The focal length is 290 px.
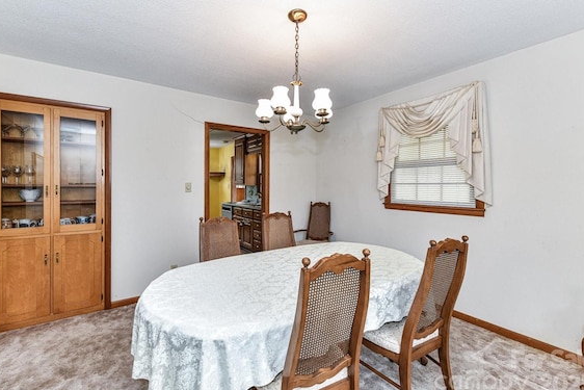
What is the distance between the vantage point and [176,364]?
121 centimetres

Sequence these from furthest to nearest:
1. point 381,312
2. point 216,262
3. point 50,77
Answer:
point 50,77 > point 216,262 > point 381,312

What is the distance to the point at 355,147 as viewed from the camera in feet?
13.7

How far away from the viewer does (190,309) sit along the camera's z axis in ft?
4.58

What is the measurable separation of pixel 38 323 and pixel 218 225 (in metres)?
2.05

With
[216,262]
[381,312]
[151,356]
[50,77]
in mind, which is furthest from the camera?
[50,77]

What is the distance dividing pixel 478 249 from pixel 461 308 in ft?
2.18

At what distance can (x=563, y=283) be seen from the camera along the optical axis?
94.0 inches

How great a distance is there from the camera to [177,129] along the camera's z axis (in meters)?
3.50

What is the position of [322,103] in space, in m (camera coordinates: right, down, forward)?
(0.22, -0.66, 2.06)

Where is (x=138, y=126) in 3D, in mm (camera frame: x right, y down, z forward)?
(-1758, -789, 3252)

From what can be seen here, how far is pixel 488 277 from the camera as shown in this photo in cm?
285

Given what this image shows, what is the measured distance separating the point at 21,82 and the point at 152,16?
1.73m

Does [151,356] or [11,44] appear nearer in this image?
[151,356]

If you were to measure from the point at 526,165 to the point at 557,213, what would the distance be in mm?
453

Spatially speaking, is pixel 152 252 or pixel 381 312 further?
pixel 152 252

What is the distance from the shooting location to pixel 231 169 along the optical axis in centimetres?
704

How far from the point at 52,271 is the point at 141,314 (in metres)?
2.20

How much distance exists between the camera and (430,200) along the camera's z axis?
10.9ft

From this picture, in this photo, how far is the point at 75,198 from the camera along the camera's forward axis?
9.76 feet

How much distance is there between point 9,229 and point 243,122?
2.74 metres

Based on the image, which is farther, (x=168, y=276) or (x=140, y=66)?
(x=140, y=66)

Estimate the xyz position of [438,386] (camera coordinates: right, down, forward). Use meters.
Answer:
(0.99, 1.29, 2.01)
